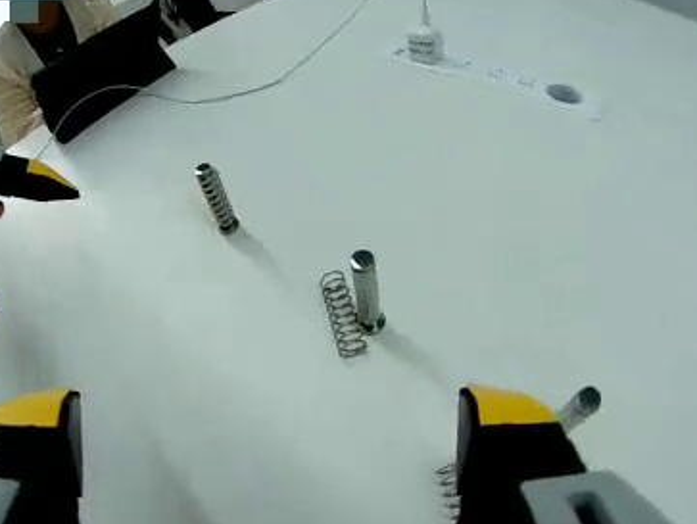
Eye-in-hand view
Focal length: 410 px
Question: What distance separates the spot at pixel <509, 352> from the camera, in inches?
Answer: roughly 8.1in

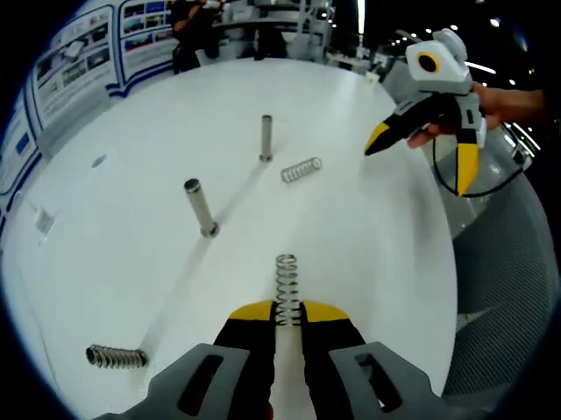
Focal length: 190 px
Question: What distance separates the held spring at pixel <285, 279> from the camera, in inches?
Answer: roughly 5.4in

